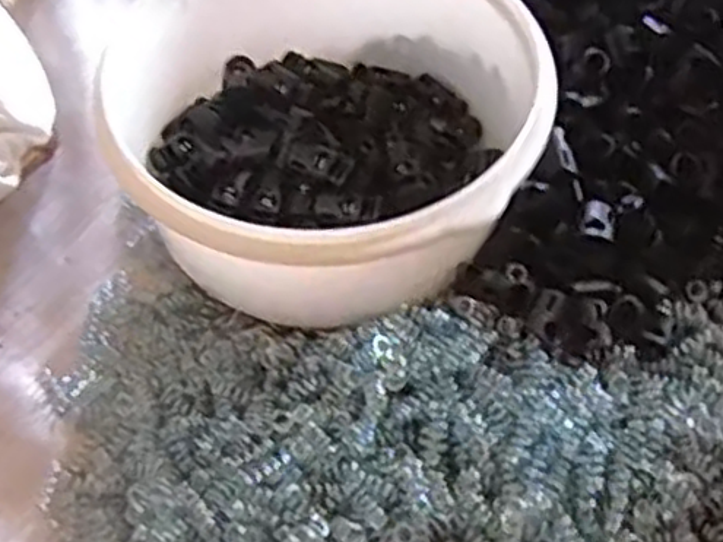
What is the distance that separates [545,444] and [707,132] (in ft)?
0.43

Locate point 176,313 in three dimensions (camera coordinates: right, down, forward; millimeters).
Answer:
(-72, 16, 364)

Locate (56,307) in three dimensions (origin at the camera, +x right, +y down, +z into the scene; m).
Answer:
(-0.121, 0.014, 0.372)

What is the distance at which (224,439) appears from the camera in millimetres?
329

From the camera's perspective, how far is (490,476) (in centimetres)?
31.0

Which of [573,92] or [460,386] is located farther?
[573,92]

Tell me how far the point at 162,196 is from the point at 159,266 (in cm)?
8.6

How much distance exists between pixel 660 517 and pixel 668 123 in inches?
5.56

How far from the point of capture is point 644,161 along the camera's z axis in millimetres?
346

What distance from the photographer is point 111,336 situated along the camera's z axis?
14.21 inches

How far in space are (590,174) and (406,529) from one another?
14.5 cm

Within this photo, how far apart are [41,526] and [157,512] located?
0.143 feet

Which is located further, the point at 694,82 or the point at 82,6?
the point at 82,6

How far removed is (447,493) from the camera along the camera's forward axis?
309 mm

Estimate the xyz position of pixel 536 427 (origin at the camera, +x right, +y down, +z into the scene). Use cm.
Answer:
(5.8, 5.1, 31.3)

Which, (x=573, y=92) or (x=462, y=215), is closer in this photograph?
(x=462, y=215)

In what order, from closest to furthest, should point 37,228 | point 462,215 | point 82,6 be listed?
point 462,215 → point 37,228 → point 82,6

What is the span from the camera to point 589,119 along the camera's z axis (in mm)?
355

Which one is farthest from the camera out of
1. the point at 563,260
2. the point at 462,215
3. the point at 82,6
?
the point at 82,6

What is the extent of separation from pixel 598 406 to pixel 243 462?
0.12 metres

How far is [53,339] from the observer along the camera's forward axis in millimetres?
366

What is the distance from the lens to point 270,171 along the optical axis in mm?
375

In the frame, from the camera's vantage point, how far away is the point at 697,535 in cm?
32.2
